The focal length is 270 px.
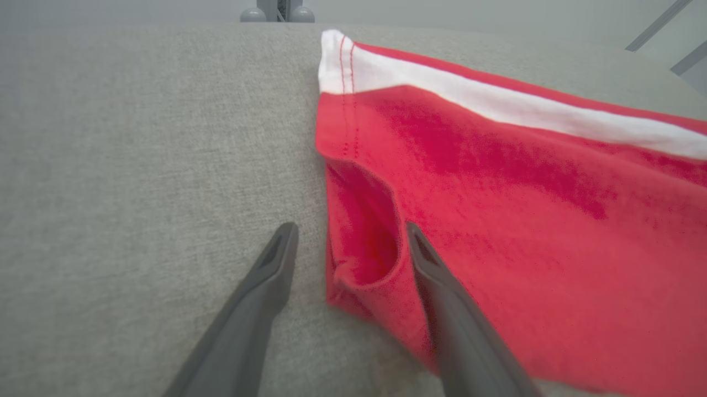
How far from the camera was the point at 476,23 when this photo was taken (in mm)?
572

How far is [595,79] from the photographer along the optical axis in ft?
0.81

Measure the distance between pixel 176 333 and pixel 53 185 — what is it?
0.216 feet

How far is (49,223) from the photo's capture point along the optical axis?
0.08m

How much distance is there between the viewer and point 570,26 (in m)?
0.66

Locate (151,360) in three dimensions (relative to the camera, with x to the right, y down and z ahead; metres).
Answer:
(-0.051, 0.038, 0.067)

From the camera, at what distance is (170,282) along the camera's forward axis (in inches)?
3.00

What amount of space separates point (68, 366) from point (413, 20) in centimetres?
64.2

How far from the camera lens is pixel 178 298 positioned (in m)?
0.07

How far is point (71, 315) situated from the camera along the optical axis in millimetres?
68

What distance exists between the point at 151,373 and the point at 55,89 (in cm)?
12.0

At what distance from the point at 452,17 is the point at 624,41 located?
0.67 meters

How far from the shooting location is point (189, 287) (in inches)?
3.02

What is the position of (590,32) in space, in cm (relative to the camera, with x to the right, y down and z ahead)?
(64.8, -48.8, 70.4)

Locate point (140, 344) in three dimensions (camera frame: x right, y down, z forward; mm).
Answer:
(-55, 35, 68)

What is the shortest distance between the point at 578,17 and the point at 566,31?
37mm

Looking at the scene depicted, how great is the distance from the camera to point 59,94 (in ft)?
0.33
